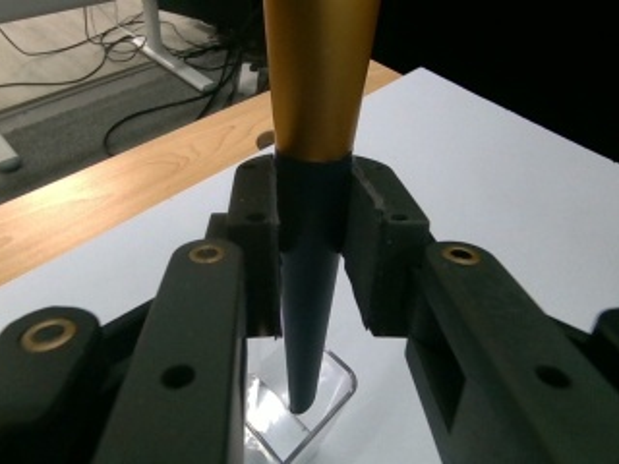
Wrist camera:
Give the 3D distance separating the brush at <308, 290> and the spot at <500, 370>. Use cm. A rough figure will do. Reply in plain English. -> Straight-line distance, the brush at <308, 290> to the spot at <500, 370>: 7 cm.
Could you estimate how far the brush at <308, 290> is from the camera, in cm? A rough figure will do. Answer in a sentence. -> The camera sees the brush at <308, 290> at a depth of 12 cm.
What depth would a depth sensor at the camera report for the spot at <298, 377>, in cm? A rough figure will do. Answer in a sentence. -> The camera sees the spot at <298, 377> at a depth of 15 cm.
From where this photo was taken, how far away is the spot at <43, 232>, in cm? A rough figure will do. Answer in a sentence. -> In camera coordinates, the spot at <43, 232> has a depth of 33 cm.
If you measured from the camera, how much farther would the spot at <331, 391> be than the spot at <354, 196>, in cm? A rough figure will do. Answer in a sentence. -> The spot at <331, 391> is farther from the camera than the spot at <354, 196> by 8 cm.
Camera distance of the spot at <393, 242>, in cm? A rough figure will do. Answer in a sentence. -> Seen from the camera, the spot at <393, 242> lies at a depth of 9 cm.
